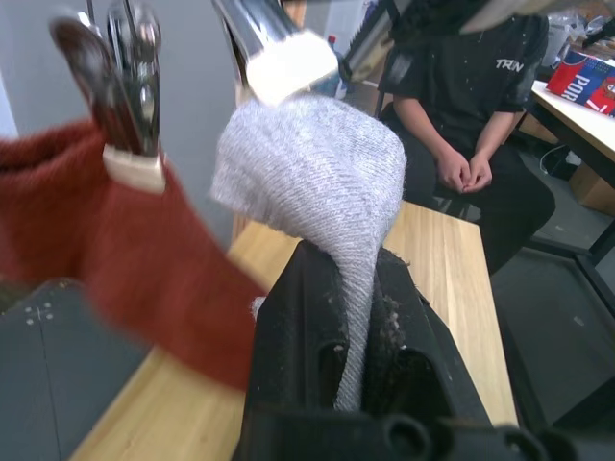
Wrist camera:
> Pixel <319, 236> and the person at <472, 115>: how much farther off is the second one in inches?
34.9
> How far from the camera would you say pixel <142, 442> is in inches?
10.3
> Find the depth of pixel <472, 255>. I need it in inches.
19.1
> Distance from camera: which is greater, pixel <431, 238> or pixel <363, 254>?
pixel <431, 238>
